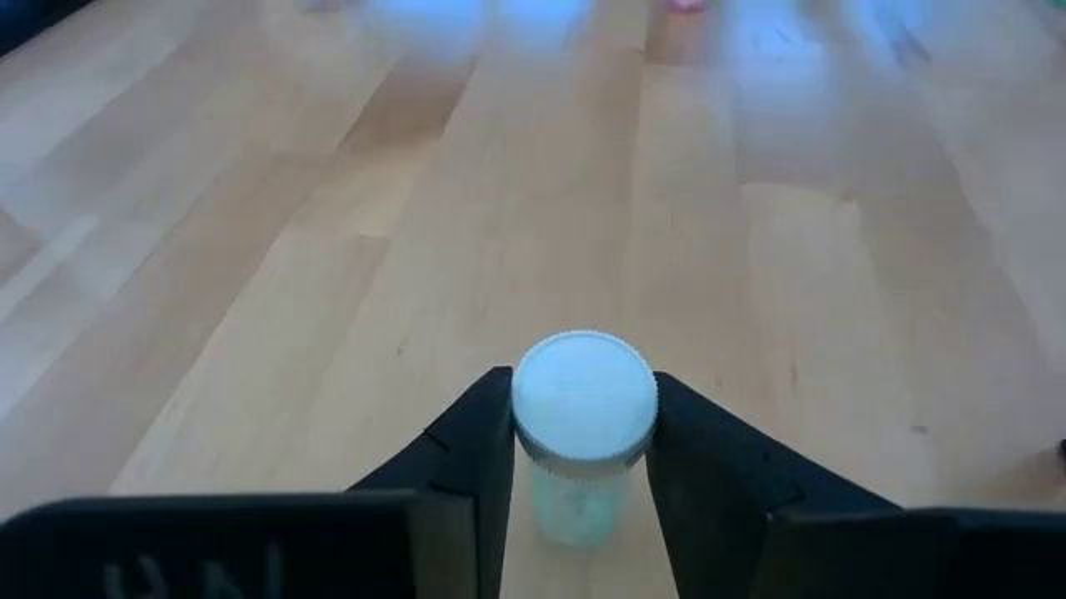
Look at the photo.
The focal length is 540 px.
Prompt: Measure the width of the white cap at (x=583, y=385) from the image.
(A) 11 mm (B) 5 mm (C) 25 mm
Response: C

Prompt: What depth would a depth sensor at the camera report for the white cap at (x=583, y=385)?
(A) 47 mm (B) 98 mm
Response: B

